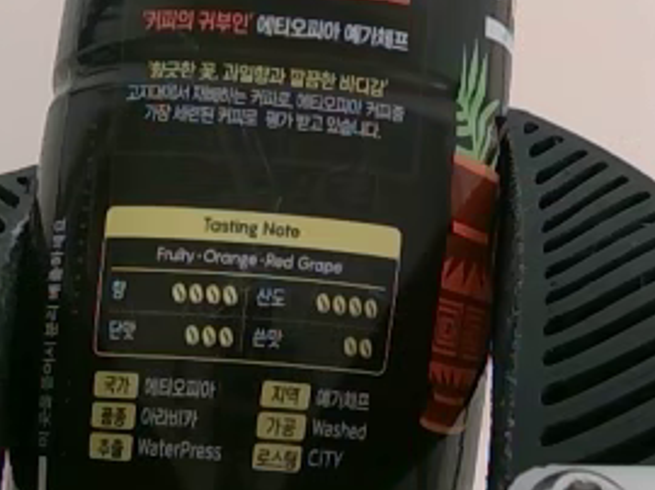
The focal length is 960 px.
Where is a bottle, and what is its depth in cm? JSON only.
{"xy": [258, 282], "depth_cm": 9.7}
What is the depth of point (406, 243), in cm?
10.1
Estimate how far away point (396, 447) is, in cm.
9.9
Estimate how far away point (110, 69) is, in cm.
10.2
